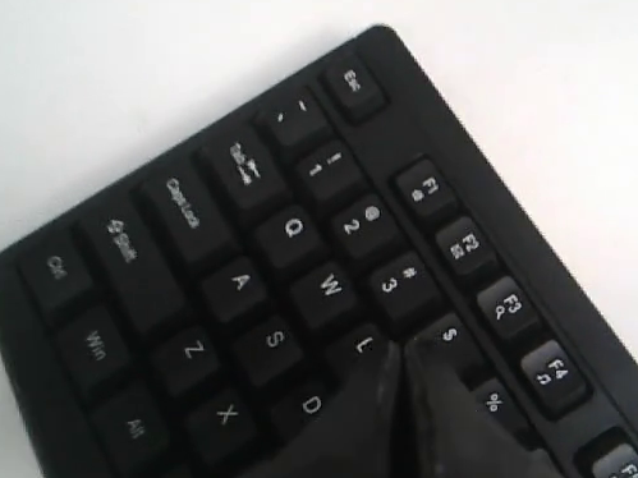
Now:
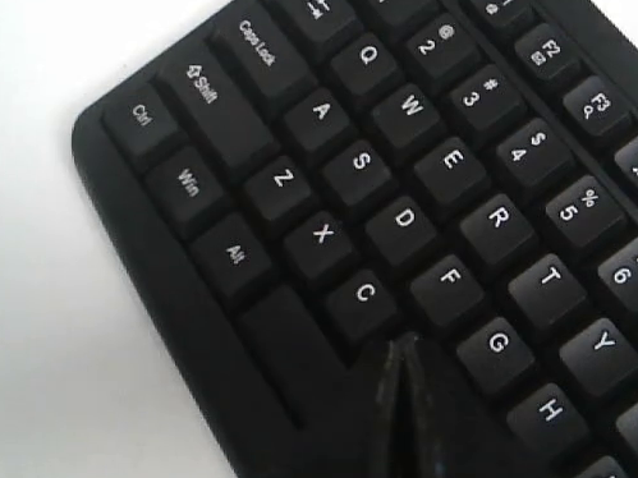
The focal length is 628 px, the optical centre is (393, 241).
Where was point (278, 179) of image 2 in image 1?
[188, 350]
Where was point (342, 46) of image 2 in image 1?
[267, 216]
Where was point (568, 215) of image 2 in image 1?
hidden
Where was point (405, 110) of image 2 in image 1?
[324, 290]
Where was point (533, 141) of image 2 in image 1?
[445, 336]
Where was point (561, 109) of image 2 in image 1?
[475, 305]
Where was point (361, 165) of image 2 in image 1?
[273, 343]
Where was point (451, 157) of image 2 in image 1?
[364, 344]
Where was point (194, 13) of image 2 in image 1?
[128, 154]
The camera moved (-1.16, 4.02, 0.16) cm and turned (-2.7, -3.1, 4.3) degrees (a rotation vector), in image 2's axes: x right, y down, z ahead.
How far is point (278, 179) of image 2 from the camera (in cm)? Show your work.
Match in image 1: (188, 350)
Lens distortion: small
Without the rotation = (188, 350) rotated by (2.7, 3.1, -4.3) degrees = (234, 332)
Disparity in y = 332 - 179 = 153 px
Pixels from centre = 332 - 241 = 91 px
Depth = (focal length × move down - pixels from centre × move ahead) / disparity = (628 × 4.02 - 91 × 0.16) / 153 = (2524.56 - 14.56) / 153 = 2510 / 153 = 16.4 cm
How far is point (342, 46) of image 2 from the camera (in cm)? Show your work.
Match in image 1: (267, 216)
Lens distortion: small
Without the rotation = (267, 216) rotated by (2.7, 3.1, -4.3) degrees = (299, 195)
Disparity in y = 195 - 46 = 149 px
Pixels from centre = 195 - 241 = -46 px
Depth = (focal length × move down - pixels from centre × move ahead) / disparity = (628 × 4.02 - (-46) × 0.16) / 149 = (2524.56 - (-7.36)) / 149 = 2531.92 / 149 = 17.0 cm
